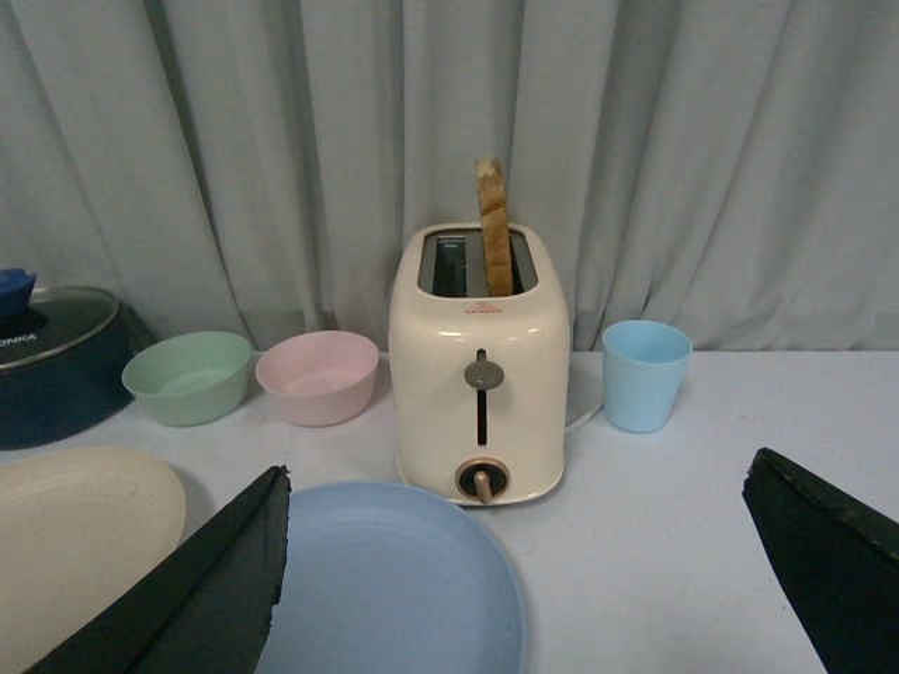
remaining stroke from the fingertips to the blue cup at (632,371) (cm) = 32.2
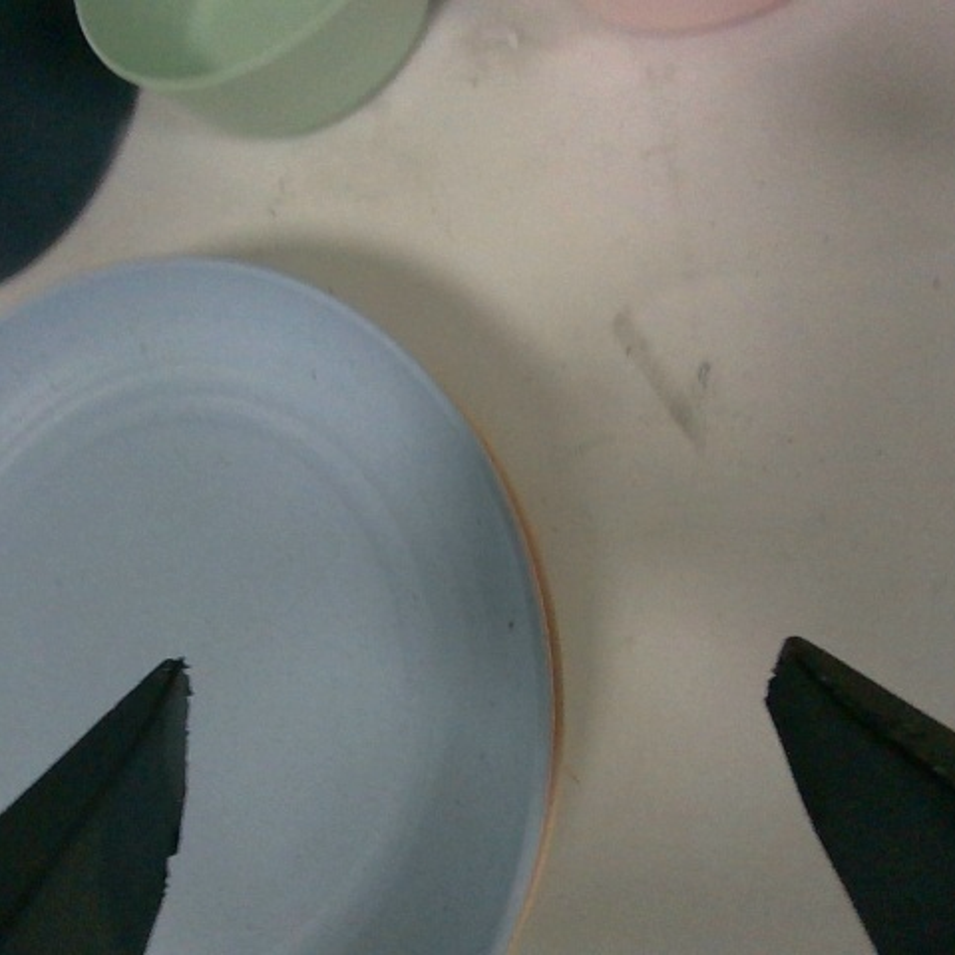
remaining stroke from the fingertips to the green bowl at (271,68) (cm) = 17.2
